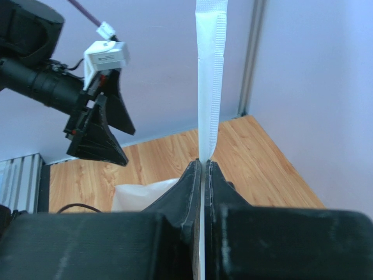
Tell me the distance from the viewpoint to point 282,26.
[a] 37.4 cm
[b] 65.2 cm
=> b
Distance, point 340,203 to point 166,201?
[a] 102.5 cm
[b] 43.2 cm
[c] 66.5 cm
[d] 28.0 cm
=> c
I'm trying to tell which is farther from the camera, point 340,203 or point 145,43.
[a] point 340,203
[b] point 145,43
=> b
Depth reading at point 347,184?
[a] 97.8 cm
[b] 33.4 cm
[c] 57.1 cm
=> c
Find which of point 341,14 and point 166,201 lies farther from the camera.
[a] point 166,201
[b] point 341,14
=> b
